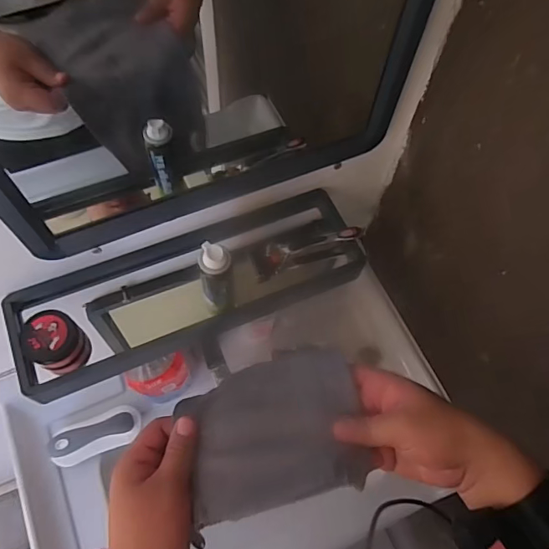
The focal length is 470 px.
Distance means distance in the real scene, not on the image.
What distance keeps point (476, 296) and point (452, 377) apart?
19.6cm

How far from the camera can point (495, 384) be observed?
609 millimetres

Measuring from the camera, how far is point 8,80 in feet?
1.816

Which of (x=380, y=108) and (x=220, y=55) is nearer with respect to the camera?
(x=380, y=108)

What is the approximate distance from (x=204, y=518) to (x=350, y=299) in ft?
1.673

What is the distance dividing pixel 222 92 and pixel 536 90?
1.033 m

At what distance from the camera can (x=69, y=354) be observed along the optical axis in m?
0.500

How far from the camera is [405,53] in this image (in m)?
0.445

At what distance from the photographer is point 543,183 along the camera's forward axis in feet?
1.378

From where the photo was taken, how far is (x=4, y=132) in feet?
2.806

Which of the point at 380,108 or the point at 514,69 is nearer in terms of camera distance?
the point at 514,69

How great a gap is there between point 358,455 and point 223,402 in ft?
0.403

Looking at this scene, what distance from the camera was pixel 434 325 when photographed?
27.92 inches

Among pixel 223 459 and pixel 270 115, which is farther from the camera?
pixel 270 115

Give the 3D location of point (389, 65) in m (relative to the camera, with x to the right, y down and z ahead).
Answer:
(0.113, -0.205, 0.457)

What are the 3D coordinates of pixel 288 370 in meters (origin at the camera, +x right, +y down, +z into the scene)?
(0.012, 0.085, 0.414)

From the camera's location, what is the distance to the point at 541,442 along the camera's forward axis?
0.557 m

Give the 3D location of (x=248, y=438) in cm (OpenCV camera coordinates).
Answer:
(-2.1, 13.5, 38.3)

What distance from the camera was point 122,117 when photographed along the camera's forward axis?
2.051 ft

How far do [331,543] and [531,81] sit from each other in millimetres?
636

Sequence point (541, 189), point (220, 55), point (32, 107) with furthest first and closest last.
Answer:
1. point (220, 55)
2. point (32, 107)
3. point (541, 189)

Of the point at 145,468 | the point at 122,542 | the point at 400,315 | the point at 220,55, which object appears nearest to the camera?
the point at 122,542

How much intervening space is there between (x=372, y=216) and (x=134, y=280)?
381 millimetres
